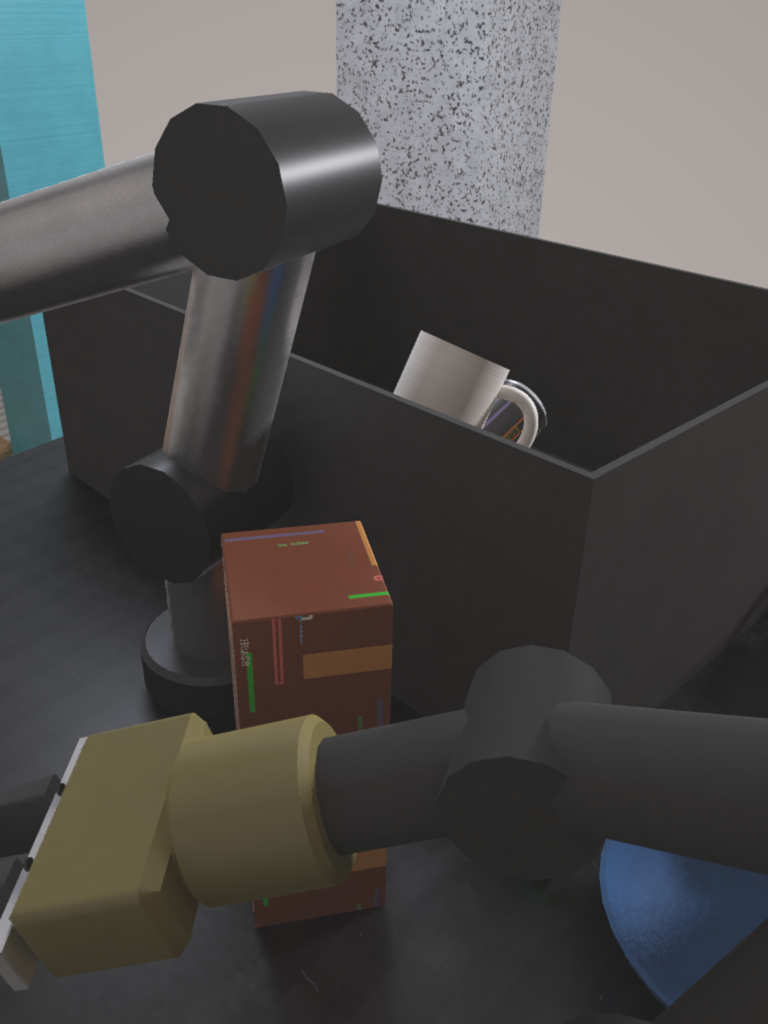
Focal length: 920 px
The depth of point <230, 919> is 48.1 centimetres.
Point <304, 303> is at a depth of 105.8 centimetres.
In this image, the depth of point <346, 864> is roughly 31.7 centimetres.
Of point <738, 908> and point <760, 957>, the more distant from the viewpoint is point <738, 908>.
